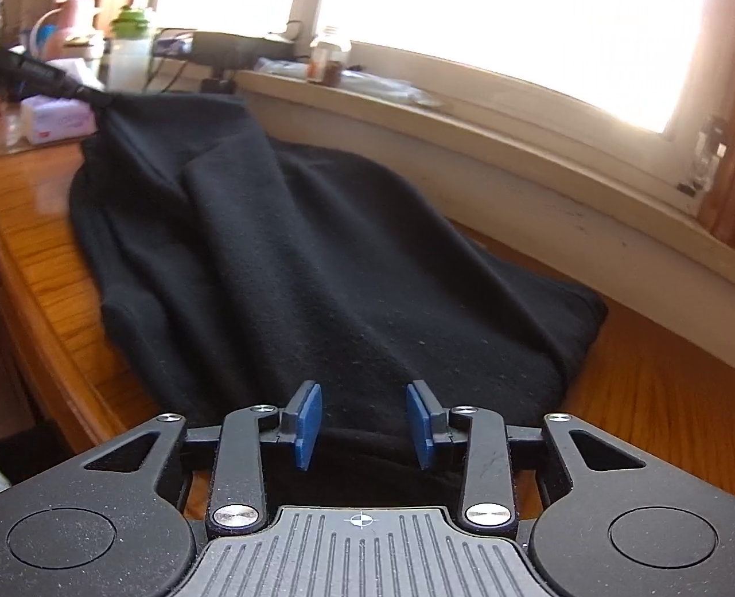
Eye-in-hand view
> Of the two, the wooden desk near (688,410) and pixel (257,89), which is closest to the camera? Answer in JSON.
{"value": "wooden desk near (688,410)"}
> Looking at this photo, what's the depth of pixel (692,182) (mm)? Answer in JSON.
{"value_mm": 406}
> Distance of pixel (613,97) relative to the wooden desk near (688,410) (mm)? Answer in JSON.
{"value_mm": 398}
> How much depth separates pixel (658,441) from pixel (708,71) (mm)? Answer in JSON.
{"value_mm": 106}
